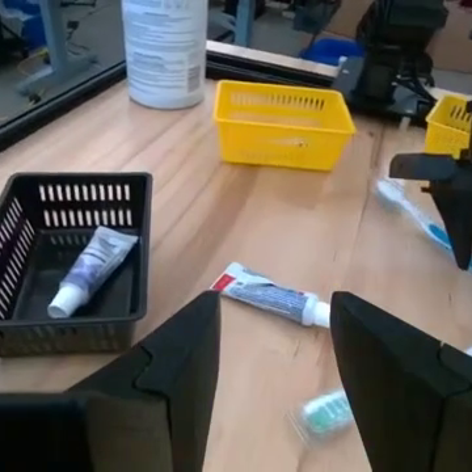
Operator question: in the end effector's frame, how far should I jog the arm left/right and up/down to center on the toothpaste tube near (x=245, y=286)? Go 0.6 centimetres left and 9.1 centimetres down.
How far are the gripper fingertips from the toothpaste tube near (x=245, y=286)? Something like 22.2 centimetres.
